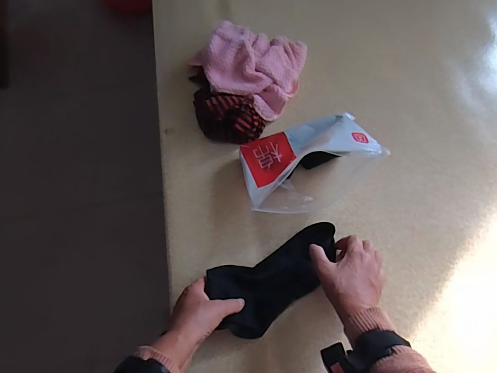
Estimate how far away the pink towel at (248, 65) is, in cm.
69.1
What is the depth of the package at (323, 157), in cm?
58.4
